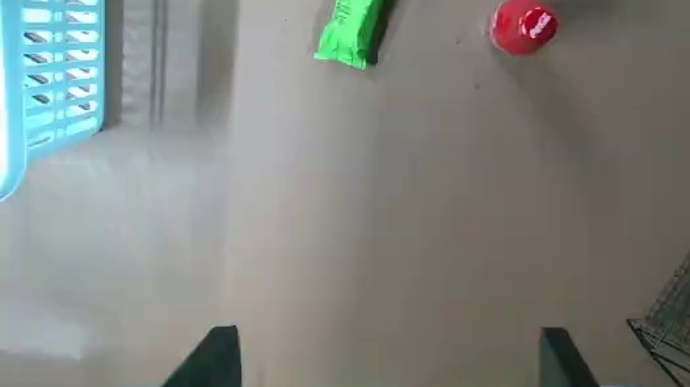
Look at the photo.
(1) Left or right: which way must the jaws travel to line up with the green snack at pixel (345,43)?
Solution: left
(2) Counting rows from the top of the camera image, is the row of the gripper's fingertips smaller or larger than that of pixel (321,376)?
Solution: smaller
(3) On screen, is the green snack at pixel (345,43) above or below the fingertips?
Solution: above
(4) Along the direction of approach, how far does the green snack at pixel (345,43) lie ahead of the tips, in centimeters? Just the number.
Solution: 39.4
